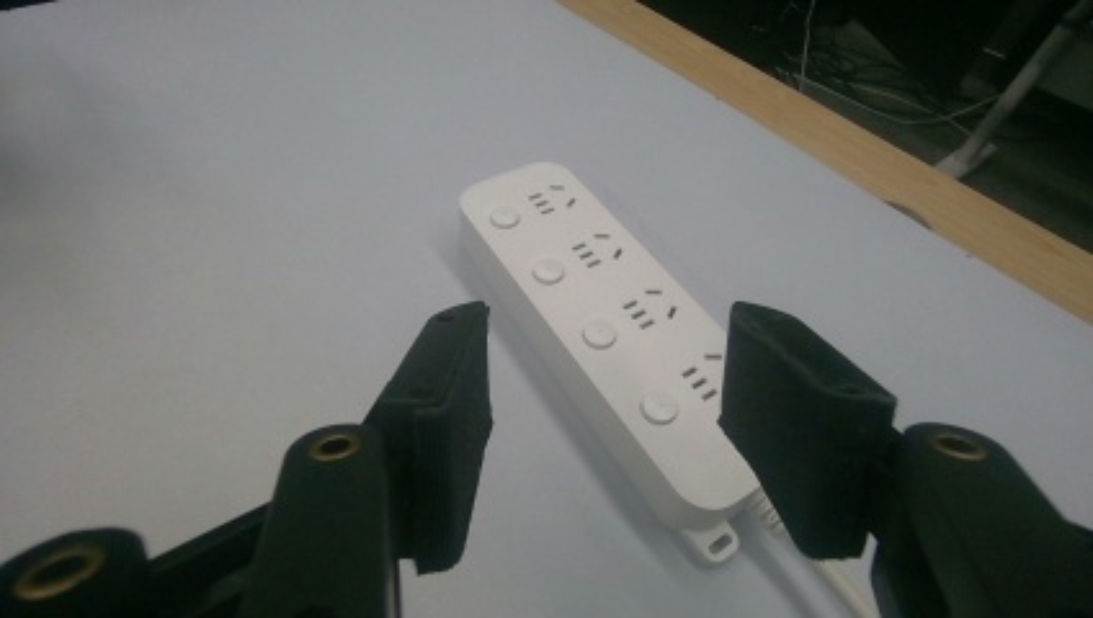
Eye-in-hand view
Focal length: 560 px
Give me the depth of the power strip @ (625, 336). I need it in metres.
about 0.245 m
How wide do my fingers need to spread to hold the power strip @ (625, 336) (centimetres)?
about 7.0 cm
